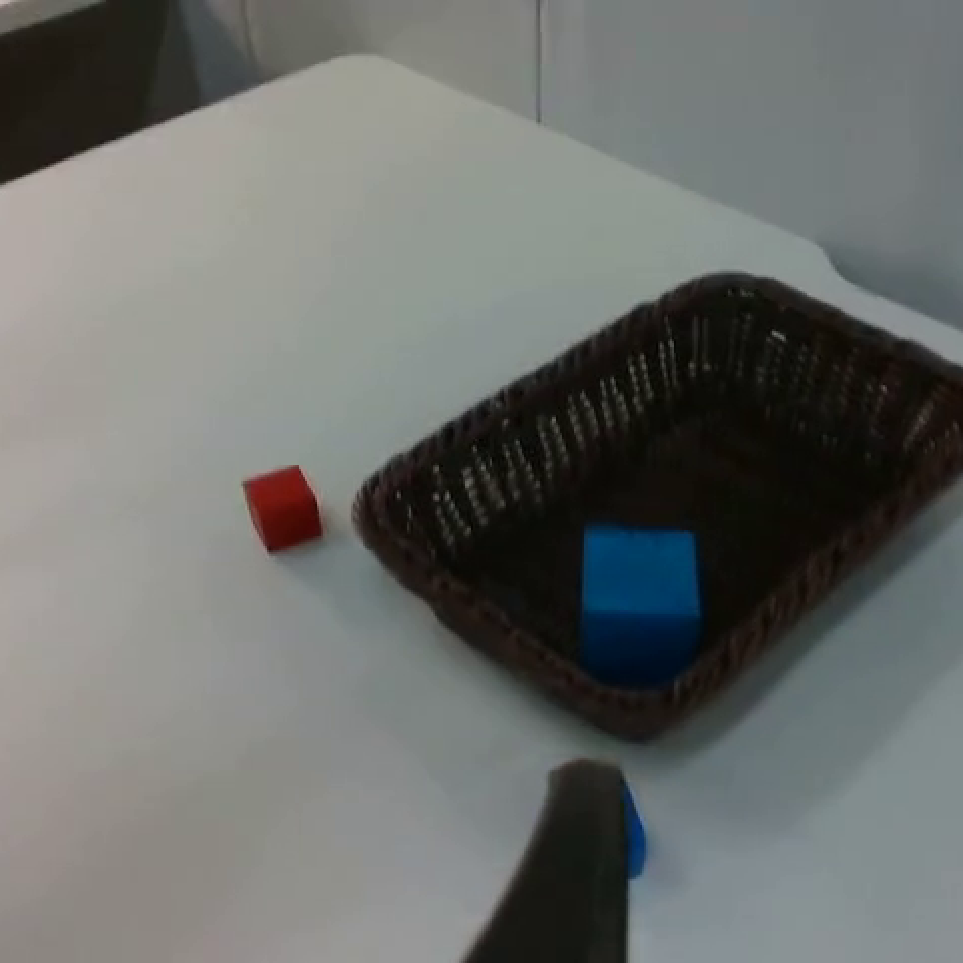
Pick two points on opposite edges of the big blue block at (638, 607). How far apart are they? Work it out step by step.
Actual span ≈ 4.8 cm
Endpoints: (583, 606), (700, 609)
Apparent span = √((700 − 583)² + (609 − 606)²) = 117 px
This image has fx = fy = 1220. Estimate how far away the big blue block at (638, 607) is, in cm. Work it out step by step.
Depth = focal length × actual span / apparent span = 1220 × 4.8 / 117 = 50.1 cm
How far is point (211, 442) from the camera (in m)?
0.692
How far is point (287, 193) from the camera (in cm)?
91.0
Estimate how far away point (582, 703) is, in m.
0.478
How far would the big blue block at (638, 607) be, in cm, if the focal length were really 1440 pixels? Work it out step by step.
Depth = focal length × actual span / apparent span = 1440 × 4.8 / 117 = 59.1 cm
